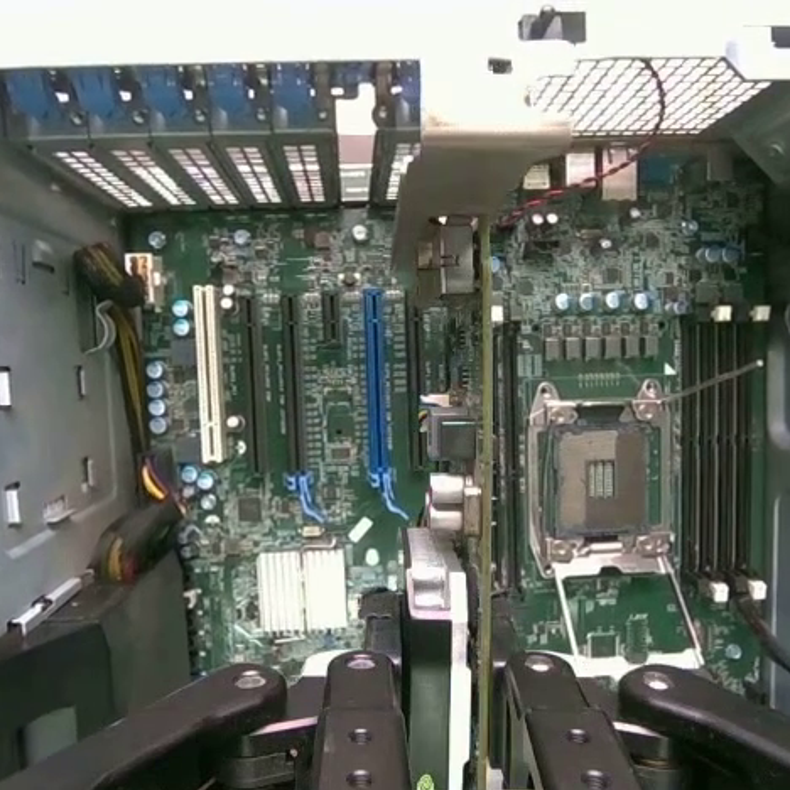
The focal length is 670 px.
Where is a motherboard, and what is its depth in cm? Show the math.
Position in the image: (314, 389)
Opposite edges: (151, 423), (763, 423)
Size in the image = 763 − 151 = 612 px
Actual size ≈ 31.8 cm
Distance from the camera = focal length × actual size ÷ size in the image = 670 × 31.8 ÷ 612 = 34.8 cm
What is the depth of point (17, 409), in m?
0.223
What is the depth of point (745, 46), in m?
0.205
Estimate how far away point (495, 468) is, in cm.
34.4
